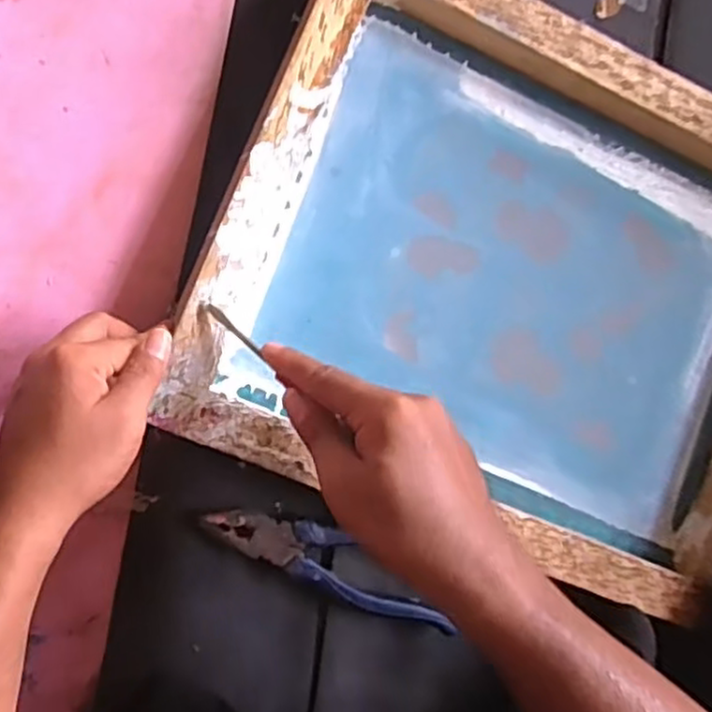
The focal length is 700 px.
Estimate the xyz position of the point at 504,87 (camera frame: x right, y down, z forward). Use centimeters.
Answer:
(10.7, -20.5, 54.3)

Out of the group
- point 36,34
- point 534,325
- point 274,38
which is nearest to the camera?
point 36,34

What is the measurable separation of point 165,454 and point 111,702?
16.2 centimetres

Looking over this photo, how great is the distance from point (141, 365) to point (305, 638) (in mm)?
245

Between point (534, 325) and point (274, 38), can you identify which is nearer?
point (274, 38)

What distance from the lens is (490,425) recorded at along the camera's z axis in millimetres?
567

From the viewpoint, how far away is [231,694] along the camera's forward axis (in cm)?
50.8

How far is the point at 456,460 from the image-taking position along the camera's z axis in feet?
1.297

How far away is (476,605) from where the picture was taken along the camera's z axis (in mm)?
365

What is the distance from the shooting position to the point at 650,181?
59.7 centimetres

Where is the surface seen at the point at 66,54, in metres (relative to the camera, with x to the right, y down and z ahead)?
(-0.195, -0.205, 0.427)

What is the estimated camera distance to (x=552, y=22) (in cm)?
51.3

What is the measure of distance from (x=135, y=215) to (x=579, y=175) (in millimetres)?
342

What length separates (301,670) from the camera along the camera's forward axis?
52.4 cm

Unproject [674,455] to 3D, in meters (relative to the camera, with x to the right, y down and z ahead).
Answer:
(0.236, 0.070, 0.628)

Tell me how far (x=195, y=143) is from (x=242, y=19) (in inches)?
3.78

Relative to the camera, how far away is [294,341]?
19.96 inches

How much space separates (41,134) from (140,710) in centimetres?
39.1

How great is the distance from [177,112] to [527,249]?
0.282m

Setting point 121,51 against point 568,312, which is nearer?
point 121,51

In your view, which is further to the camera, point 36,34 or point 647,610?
point 647,610

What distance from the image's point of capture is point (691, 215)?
615 mm

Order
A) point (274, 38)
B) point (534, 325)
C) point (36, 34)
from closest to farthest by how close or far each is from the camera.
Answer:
point (36, 34) < point (274, 38) < point (534, 325)
